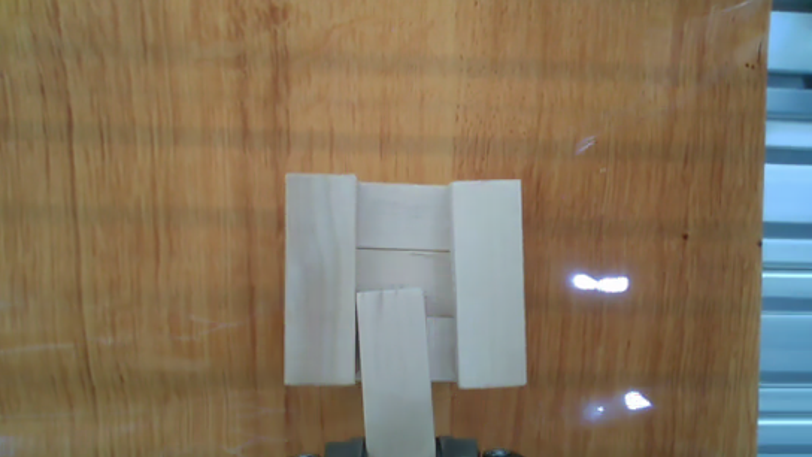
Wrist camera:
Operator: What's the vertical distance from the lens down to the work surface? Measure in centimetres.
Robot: 33.7 cm.
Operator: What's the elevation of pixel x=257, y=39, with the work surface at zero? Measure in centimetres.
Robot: 0.0 cm.
